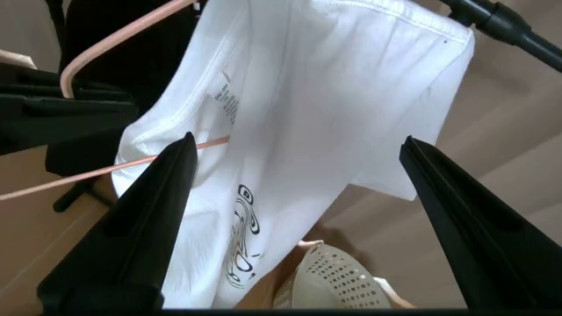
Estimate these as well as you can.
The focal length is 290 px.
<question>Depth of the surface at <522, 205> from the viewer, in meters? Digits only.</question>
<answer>0.702</answer>
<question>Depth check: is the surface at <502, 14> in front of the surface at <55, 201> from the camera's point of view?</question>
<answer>Yep</answer>
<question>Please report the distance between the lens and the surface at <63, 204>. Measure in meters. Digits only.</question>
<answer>1.110</answer>
